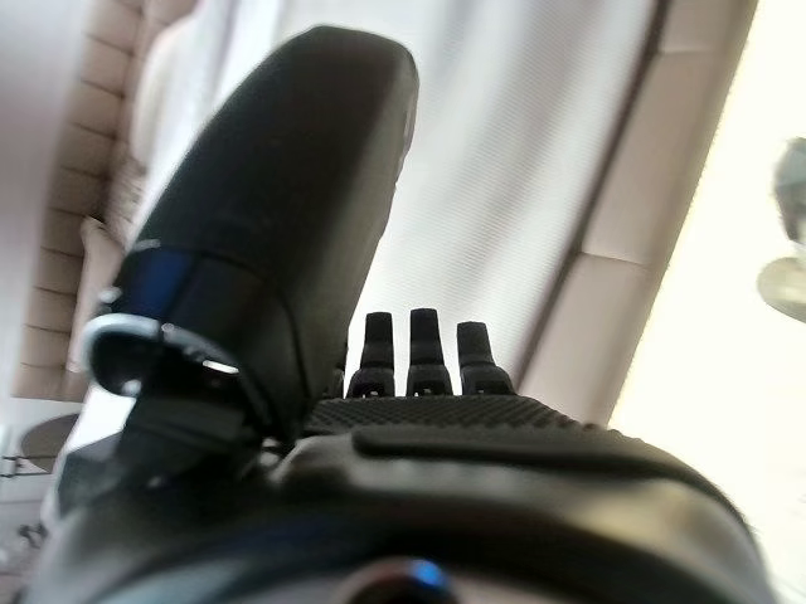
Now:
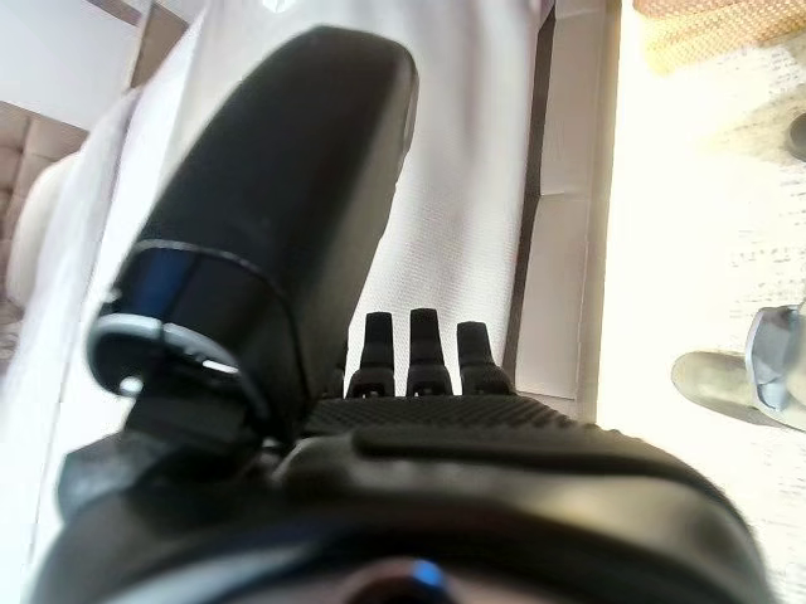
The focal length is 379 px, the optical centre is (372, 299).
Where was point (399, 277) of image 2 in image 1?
[486, 109]
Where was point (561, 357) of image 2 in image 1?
[634, 218]
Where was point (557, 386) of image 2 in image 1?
[622, 245]
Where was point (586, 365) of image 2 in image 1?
[659, 229]
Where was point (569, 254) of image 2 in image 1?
[673, 111]
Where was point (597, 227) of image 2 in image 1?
[713, 84]
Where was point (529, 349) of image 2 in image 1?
[603, 205]
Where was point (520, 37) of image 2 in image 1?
out of view
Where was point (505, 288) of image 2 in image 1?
[593, 136]
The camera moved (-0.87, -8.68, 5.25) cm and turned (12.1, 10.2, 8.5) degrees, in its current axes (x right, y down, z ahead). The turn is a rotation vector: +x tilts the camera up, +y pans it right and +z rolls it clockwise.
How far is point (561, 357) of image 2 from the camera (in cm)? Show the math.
Same point in image 1: (634, 218)
Lens distortion: small
Without the rotation = (634, 218) rotated by (-12.1, -10.2, -8.5) degrees = (532, 274)
Shift in y = 274 − 357 = -83 px
Pixels from centre = 274 − 299 = -25 px
Depth = (focal length × move down − pixels from centre × move ahead) ÷ shift = (379 × (-8.68) − (-25) × 5.25) ÷ (-83) = (-3289.72 − (-131.25)) ÷ (-83) = -3158.47 ÷ (-83) = 38.1 cm
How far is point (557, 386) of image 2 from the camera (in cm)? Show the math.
Same point in image 1: (622, 245)
Lens distortion: small
Without the rotation = (622, 245) rotated by (-12.1, -10.2, -8.5) degrees = (528, 299)
Shift in y = 299 − 386 = -87 px
Pixels from centre = 299 − 299 = 0 px
Depth = (focal length × move down − pixels from centre × move ahead) ÷ shift = (379 × (-8.68) − 0 × 5.25) ÷ (-87) = (-3289.72 − 0) ÷ (-87) = -3289.72 ÷ (-87) = 37.8 cm
